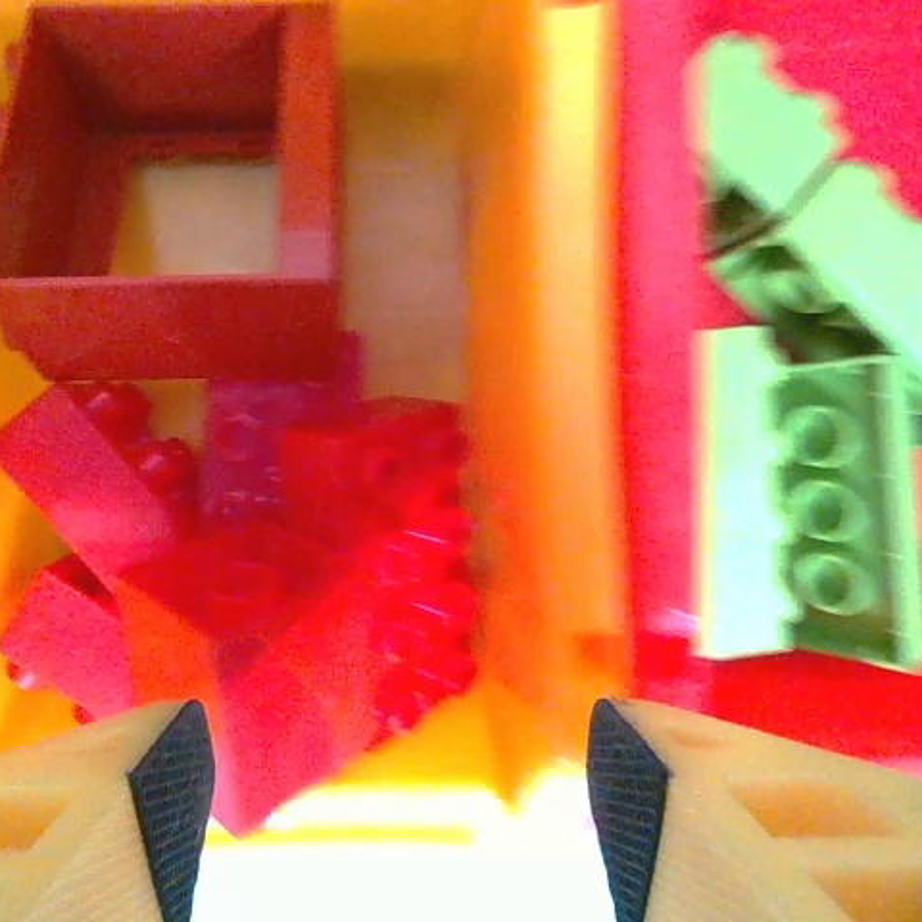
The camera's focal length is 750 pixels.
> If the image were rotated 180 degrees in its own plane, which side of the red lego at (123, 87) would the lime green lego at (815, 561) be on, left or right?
left
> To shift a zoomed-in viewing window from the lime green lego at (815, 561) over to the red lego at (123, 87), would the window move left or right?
left
